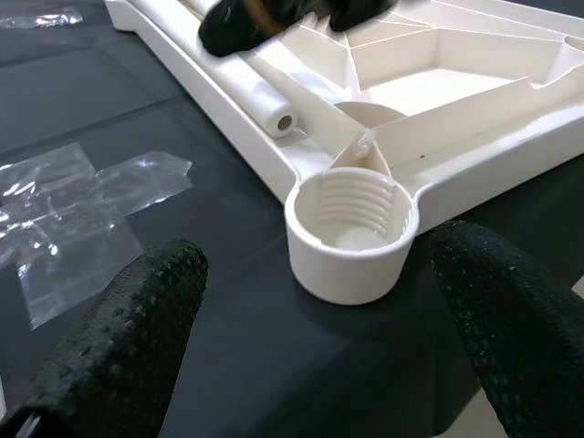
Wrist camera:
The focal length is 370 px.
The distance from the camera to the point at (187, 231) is 20.3 centimeters.
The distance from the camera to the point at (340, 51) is 30.1 centimeters.
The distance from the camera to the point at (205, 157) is 25.1 centimeters.
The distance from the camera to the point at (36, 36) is 41.5 centimeters.
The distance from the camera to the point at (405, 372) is 16.5 centimeters.
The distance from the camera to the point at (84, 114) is 29.3 centimeters.
